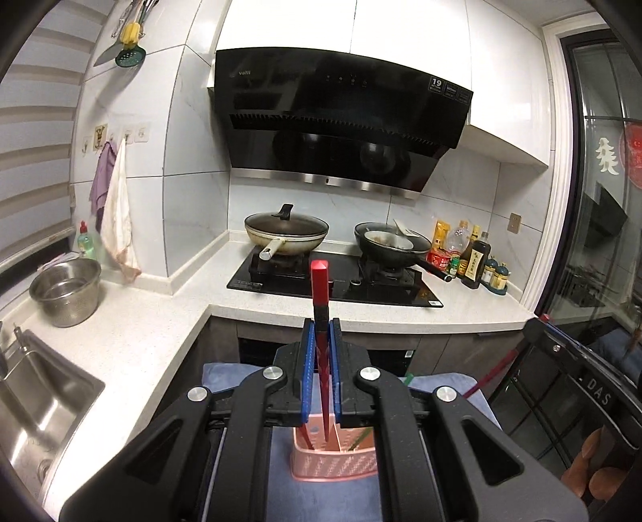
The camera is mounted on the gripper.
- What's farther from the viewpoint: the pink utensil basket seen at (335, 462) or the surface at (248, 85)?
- the surface at (248, 85)
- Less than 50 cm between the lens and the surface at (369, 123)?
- no
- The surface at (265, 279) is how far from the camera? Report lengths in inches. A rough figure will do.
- about 33 in
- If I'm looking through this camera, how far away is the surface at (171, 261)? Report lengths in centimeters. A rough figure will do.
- about 66 cm
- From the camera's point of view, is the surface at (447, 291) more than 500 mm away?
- yes
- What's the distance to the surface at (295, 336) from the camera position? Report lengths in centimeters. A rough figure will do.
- about 72 cm
